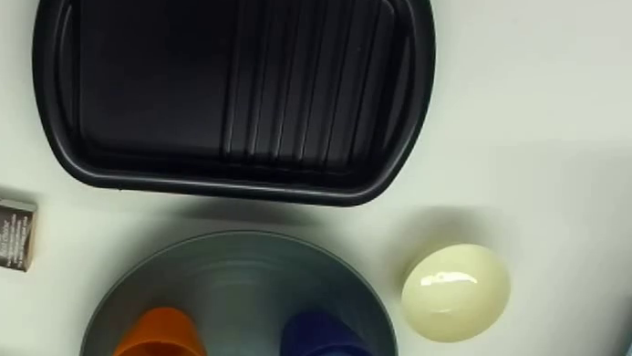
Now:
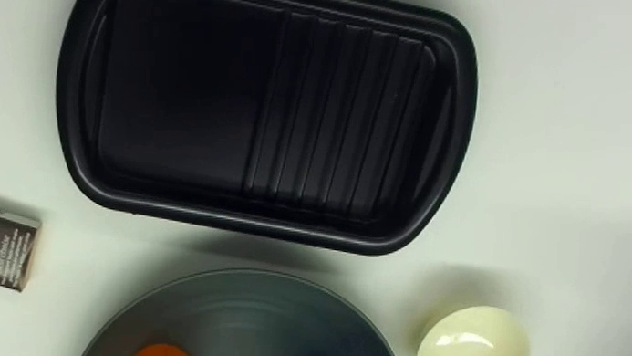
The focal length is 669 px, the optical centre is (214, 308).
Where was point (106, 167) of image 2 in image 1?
[89, 147]
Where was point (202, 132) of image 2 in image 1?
[176, 105]
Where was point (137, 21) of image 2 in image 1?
[101, 6]
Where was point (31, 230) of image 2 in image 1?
[28, 214]
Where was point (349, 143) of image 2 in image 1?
[318, 101]
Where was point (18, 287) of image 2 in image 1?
[23, 267]
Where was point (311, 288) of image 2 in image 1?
[296, 244]
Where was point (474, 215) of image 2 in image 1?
[448, 157]
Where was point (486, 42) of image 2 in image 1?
out of view
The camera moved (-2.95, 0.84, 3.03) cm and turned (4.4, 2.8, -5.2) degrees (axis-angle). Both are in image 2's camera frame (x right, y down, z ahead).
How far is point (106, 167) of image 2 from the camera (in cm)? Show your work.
Same point in image 1: (89, 147)
Lens distortion: small
Without the rotation = (89, 147) rotated by (-4.4, -2.8, 5.2) degrees = (70, 187)
Shift in x = 70 - 106 = -36 px
Pixels from centre = 70 - 214 = -144 px
Depth = (focal length * move right - pixels from centre * move ahead) / shift = (669 * (-2.95) - (-144) * 3.03) / (-36) = (-1973.55 - (-436.32)) / (-36) = -1537.23 / (-36) = 42.7 cm
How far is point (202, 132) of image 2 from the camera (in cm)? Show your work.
Same point in image 1: (176, 105)
Lens distortion: small
Without the rotation = (176, 105) rotated by (-4.4, -2.8, 5.2) degrees = (160, 155)
Shift in x = 160 - 202 = -42 px
Pixels from centre = 160 - 214 = -54 px
Depth = (focal length * move right - pixels from centre * move ahead) / shift = (669 * (-2.95) - (-54) * 3.03) / (-42) = (-1973.55 - (-163.62)) / (-42) = -1809.93 / (-42) = 43.1 cm
